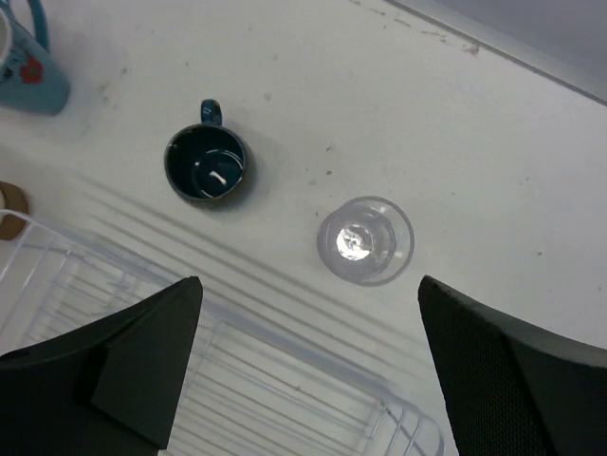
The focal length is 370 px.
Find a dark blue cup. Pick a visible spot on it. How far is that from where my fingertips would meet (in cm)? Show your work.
Where the fingertips would meet: pixel (307, 279), depth ≈ 14.9 cm
Dark blue cup: pixel (205, 156), depth ≈ 39.1 cm
Ahead = object depth - fingertip depth = 39.1 - 14.9 = 24.2 cm
Right of the fingertips ≈ -10.9 cm
Down from the fingertips ≈ -9.9 cm
Straight-line distance = √(ahead² + right² + down²) = √(24.2² + (-10.9)² + (-9.9)²) = 28.3 cm
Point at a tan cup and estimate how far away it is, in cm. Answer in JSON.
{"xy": [15, 199], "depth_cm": 37.7}
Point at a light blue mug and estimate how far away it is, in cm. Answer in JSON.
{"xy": [34, 85], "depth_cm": 34.3}
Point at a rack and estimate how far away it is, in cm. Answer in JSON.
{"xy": [266, 391], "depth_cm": 39.1}
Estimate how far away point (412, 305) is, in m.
0.399
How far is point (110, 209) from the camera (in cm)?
39.9
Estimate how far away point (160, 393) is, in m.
0.110
